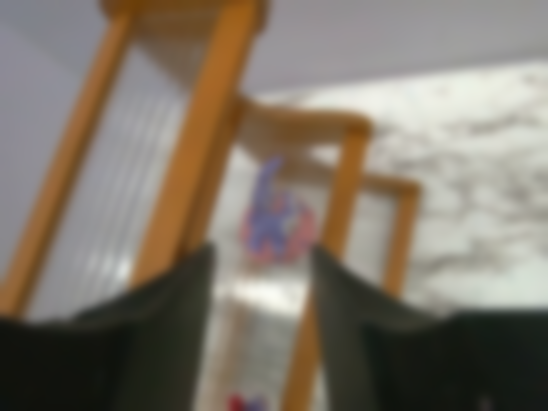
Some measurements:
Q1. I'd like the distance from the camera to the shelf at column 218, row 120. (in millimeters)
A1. 156 mm.

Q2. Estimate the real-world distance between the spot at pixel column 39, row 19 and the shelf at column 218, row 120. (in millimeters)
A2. 432 mm.

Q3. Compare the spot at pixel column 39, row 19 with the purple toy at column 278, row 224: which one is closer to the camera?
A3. The purple toy at column 278, row 224.

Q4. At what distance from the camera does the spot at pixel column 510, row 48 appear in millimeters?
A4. 384 mm.

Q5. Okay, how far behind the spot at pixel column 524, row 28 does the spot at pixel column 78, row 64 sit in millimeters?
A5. 145 mm.

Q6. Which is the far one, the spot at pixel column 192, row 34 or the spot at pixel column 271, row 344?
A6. The spot at pixel column 271, row 344.

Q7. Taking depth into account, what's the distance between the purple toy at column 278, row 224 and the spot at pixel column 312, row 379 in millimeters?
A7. 112 mm.

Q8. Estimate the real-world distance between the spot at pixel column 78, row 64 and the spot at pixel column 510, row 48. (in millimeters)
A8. 584 mm.

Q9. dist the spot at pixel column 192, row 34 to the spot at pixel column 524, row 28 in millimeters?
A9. 370 mm.

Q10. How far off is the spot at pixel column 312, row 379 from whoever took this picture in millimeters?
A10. 236 mm.

